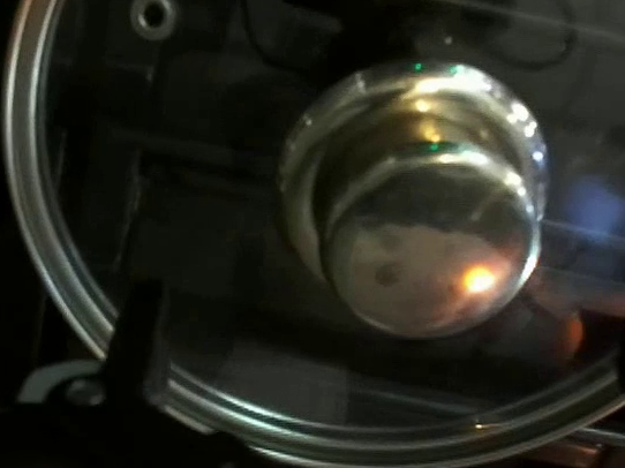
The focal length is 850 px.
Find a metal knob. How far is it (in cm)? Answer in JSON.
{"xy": [413, 175], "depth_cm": 16.5}
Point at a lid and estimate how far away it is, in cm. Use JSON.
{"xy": [418, 72], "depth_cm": 17.9}
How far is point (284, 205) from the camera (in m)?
0.196
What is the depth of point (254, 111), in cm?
23.1
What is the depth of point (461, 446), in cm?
24.4
